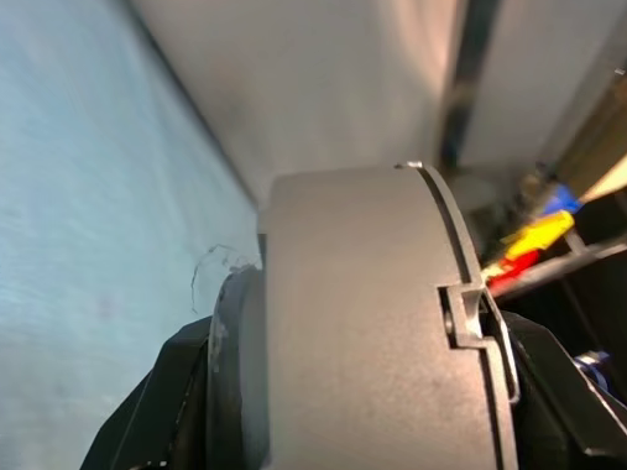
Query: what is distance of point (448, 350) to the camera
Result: 6.4 cm
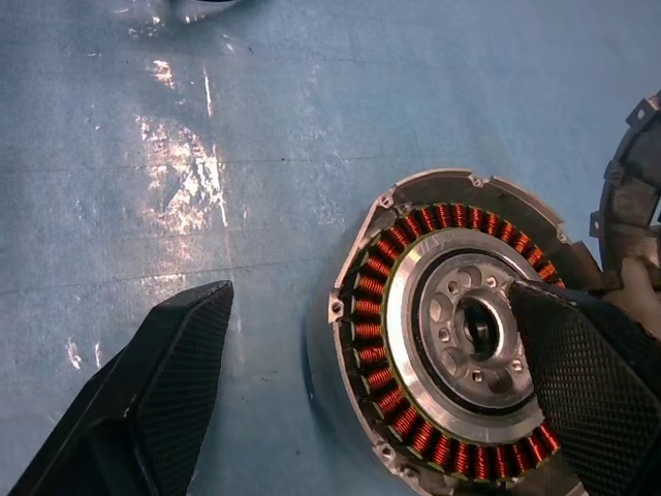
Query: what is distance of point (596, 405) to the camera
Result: 7.1 cm
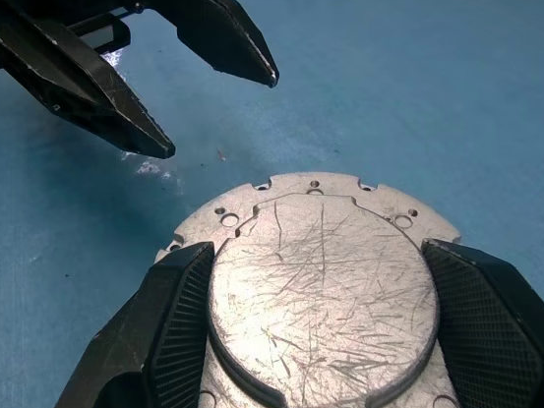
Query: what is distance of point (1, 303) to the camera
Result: 14.6 cm
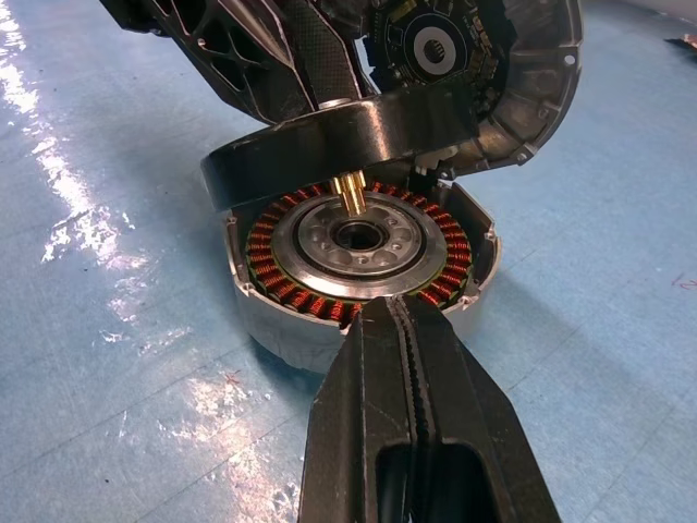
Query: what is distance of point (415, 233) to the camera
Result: 14.1 cm
